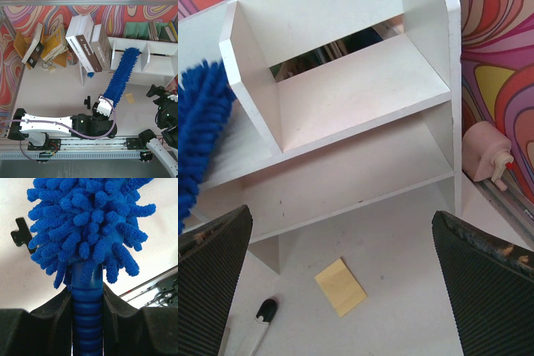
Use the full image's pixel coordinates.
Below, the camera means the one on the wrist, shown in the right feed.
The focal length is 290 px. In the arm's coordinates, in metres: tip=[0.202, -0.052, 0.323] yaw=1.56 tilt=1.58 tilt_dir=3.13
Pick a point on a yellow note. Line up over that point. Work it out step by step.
Yellow note: pixel (340, 287)
Where the gripper would land: (417, 345)
Gap right in the picture ≈ -0.105 m
Gap up in the picture ≈ 0.085 m
Picture right, in the arm's axes = (cos(yaw), sin(yaw)) = (cos(1.56), sin(1.56)) = (0.011, 1.000)
Picture up, in the arm's axes = (-sin(yaw), cos(yaw)) = (-1.000, 0.011)
Move = gap right × picture right + gap up × picture up = -0.105 × (0.011, 1.000) + 0.085 × (-1.000, 0.011) = (-0.086, -0.104) m
New position = tip + move = (0.202, -0.052) + (-0.086, -0.104) = (0.116, -0.156) m
Length of the move = √((-0.086)² + (-0.104)²) = 0.135 m
Lined up already (within 0.02 m)? 0.135 ≥ 0.02, so no
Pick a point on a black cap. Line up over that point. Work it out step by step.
Black cap: pixel (267, 309)
Where the gripper would land: (417, 345)
Gap right in the picture ≈ -0.222 m
Gap up in the picture ≈ 0.057 m
Picture right, in the arm's axes = (cos(yaw), sin(yaw)) = (cos(1.56), sin(1.56)) = (0.011, 1.000)
Picture up, in the arm's axes = (-sin(yaw), cos(yaw)) = (-1.000, 0.011)
Move = gap right × picture right + gap up × picture up = -0.222 × (0.011, 1.000) + 0.057 × (-1.000, 0.011) = (-0.059, -0.221) m
New position = tip + move = (0.202, -0.052) + (-0.059, -0.221) = (0.143, -0.273) m
Length of the move = √((-0.059)² + (-0.221)²) = 0.229 m
Lined up already (within 0.02 m)? 0.229 ≥ 0.02, so no
